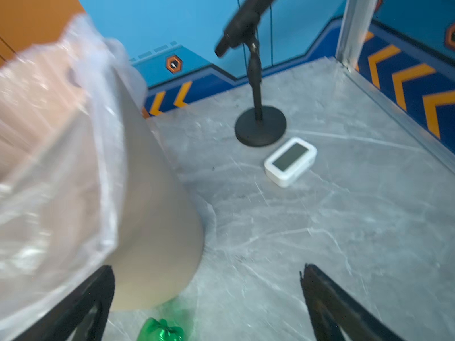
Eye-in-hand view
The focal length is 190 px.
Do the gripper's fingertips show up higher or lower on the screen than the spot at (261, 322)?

higher

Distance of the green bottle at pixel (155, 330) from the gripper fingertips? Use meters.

0.219 m

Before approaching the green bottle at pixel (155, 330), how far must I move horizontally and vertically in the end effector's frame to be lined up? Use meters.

0.064 m left / 0.199 m down

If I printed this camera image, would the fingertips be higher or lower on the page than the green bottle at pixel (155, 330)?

higher

